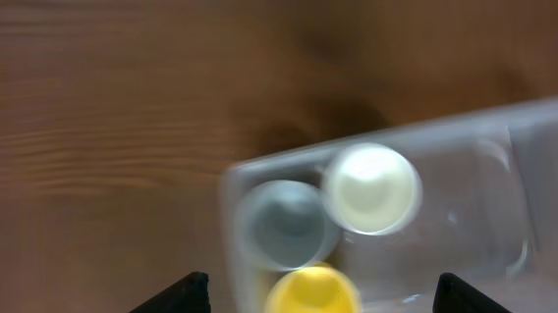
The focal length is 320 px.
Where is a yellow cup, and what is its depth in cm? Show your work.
Pixel: (312, 302)
Edges: (265, 309), (360, 309)
Size in the image = 360 - 265 = 95 px
Real size ≈ 8.3 cm
Distance from the camera = focal length × real size / size in the image = 320 × 8.3 / 95 = 28.0 cm
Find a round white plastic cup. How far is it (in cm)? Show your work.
Pixel: (371, 182)
Edges: (371, 143), (371, 234)
Size in the image = 234 - 143 = 91 px
Real size ≈ 8.1 cm
Distance from the camera = focal length × real size / size in the image = 320 × 8.1 / 91 = 28.5 cm
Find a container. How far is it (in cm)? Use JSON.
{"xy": [518, 225], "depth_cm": 37.0}
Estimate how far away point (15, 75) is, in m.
0.375
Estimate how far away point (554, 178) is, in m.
0.375
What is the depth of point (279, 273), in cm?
36.2
